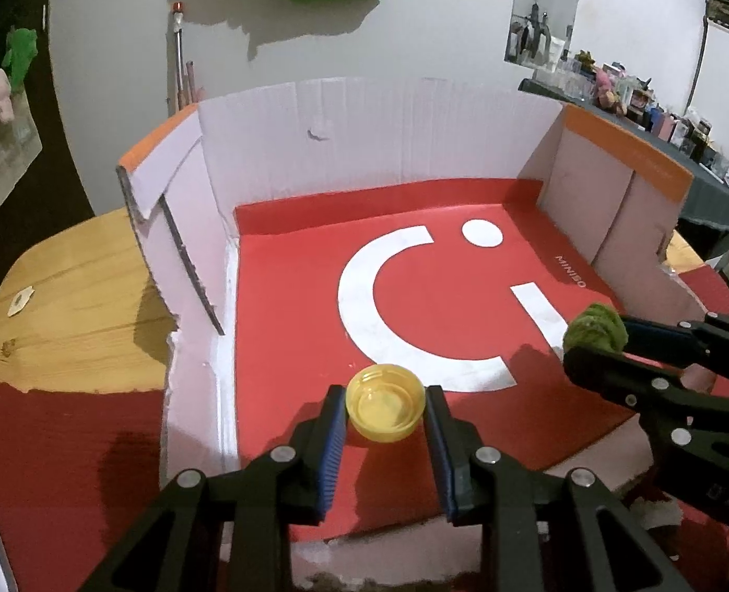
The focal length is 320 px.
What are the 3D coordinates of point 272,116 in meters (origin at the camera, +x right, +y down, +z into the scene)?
(-0.059, -0.114, 0.174)

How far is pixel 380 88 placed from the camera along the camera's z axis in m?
0.175

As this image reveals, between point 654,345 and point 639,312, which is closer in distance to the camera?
point 654,345

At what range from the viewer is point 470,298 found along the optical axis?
18.7 centimetres

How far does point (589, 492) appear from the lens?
0.164 feet

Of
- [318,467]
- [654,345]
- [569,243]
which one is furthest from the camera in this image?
[569,243]

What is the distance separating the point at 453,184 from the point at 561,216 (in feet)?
0.345

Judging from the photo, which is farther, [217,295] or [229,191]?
[229,191]

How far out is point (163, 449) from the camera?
0.083m

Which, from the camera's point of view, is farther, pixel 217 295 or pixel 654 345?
pixel 217 295

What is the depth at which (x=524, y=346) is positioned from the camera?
162 millimetres

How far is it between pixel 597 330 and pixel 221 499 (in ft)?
0.501

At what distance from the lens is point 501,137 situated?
207 millimetres

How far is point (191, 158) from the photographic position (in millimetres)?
148

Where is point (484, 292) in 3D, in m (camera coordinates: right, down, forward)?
(0.075, -0.003, 0.190)

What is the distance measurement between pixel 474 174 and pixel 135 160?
227mm

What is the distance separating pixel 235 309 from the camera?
0.604 feet

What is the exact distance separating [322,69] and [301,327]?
3.474 ft

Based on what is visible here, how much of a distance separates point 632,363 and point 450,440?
7.8 centimetres

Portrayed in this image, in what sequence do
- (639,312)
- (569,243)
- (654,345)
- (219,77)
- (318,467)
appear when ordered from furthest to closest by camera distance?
1. (219,77)
2. (569,243)
3. (639,312)
4. (654,345)
5. (318,467)

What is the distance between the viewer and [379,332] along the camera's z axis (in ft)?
0.557

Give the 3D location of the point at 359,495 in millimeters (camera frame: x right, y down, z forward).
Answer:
(-3, 78, 108)

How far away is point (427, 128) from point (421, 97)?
23 millimetres
